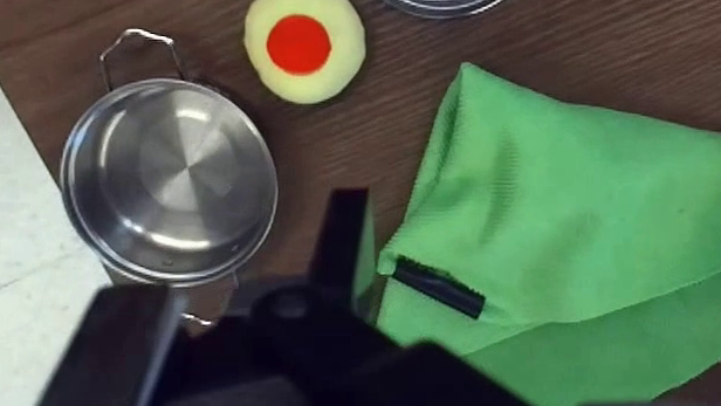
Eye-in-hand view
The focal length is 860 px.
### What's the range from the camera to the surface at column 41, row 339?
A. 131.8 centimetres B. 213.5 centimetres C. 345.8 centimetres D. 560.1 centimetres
A

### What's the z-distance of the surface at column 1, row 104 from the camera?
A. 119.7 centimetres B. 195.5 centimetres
A

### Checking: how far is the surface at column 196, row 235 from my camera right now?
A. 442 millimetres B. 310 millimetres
A

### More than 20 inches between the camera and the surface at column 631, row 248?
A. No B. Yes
A

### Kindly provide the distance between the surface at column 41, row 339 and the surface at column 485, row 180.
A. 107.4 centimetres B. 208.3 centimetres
A

